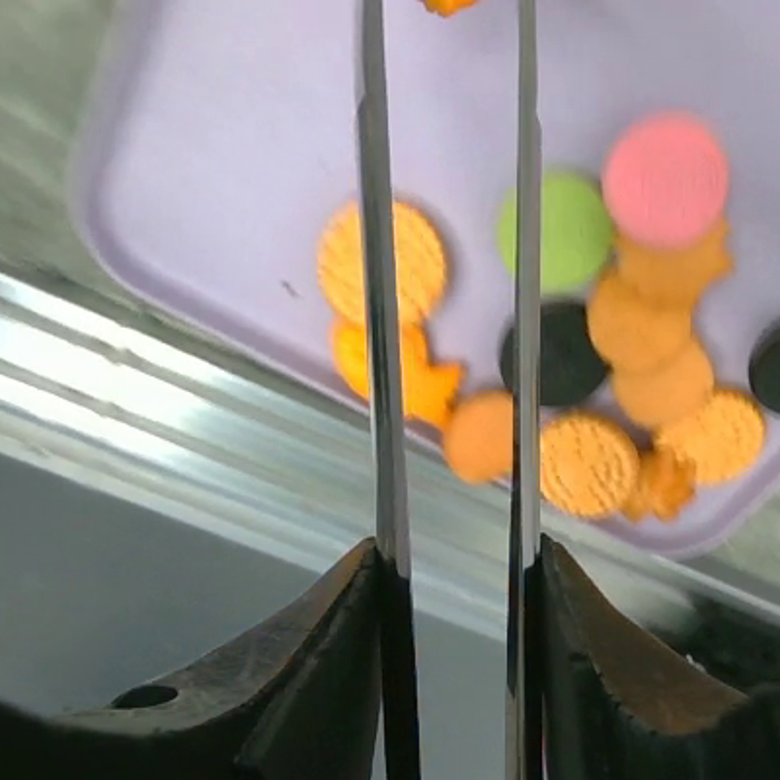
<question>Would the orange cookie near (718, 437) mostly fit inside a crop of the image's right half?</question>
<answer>yes</answer>
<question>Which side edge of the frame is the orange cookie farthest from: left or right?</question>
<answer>left</answer>
